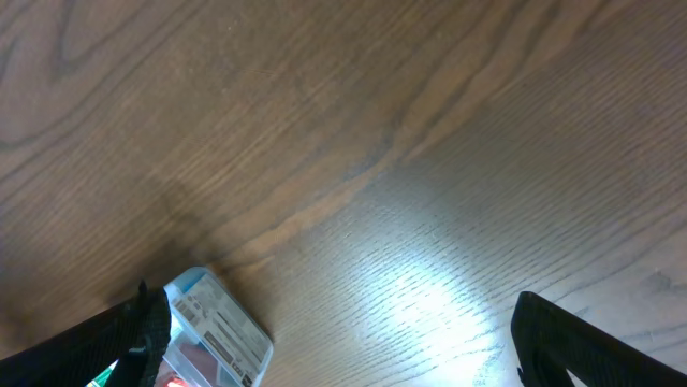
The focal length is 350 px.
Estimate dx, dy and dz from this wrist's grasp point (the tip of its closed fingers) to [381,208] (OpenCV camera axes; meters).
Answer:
(0.034, -0.022, 0.187)

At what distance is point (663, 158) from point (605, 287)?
104 mm

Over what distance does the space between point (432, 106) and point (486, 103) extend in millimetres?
39

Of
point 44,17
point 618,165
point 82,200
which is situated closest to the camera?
point 618,165

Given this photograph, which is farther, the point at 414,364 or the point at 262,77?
the point at 414,364

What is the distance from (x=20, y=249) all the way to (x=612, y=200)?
1.759 feet

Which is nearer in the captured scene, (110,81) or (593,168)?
(593,168)

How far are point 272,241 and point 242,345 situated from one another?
3.55 inches

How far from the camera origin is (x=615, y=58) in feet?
0.762

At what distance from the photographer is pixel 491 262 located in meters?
0.279

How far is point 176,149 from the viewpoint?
298 mm

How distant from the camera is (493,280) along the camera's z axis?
28.2 centimetres

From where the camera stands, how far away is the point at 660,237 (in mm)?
255

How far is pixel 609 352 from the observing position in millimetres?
64

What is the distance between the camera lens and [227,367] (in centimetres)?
26.5

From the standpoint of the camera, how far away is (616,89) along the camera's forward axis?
0.776ft

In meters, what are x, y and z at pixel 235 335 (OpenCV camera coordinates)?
(-0.089, 0.121, 0.293)

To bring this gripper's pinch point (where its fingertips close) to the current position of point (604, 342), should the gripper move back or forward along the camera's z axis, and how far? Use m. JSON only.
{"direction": "back", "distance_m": 0.028}

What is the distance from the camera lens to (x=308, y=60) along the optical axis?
10.38 inches

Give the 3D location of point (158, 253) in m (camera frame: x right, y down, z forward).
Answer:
(-0.171, 0.057, 0.326)

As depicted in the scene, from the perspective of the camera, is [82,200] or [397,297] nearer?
[397,297]

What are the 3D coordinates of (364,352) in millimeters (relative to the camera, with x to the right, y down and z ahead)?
(22, 146, 317)

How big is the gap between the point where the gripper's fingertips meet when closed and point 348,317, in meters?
0.230

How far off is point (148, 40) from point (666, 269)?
439 millimetres

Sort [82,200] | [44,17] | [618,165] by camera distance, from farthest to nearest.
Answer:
[82,200] → [44,17] → [618,165]

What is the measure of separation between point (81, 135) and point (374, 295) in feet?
0.972

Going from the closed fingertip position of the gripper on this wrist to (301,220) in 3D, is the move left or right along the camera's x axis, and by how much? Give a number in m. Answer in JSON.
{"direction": "left", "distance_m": 0.033}
